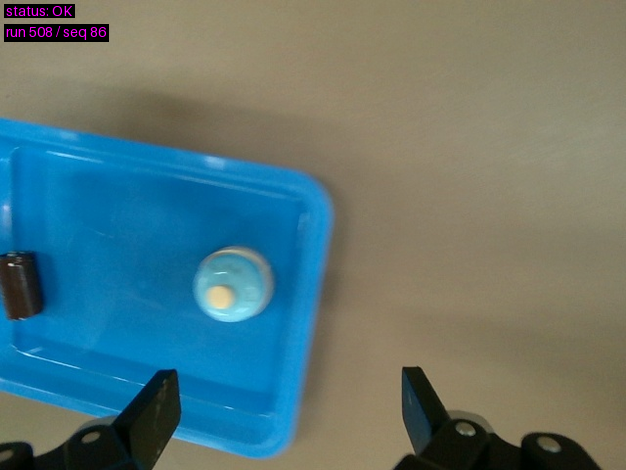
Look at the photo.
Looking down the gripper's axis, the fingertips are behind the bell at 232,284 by 142 mm.
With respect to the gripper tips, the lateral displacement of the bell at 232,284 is 54 mm left.
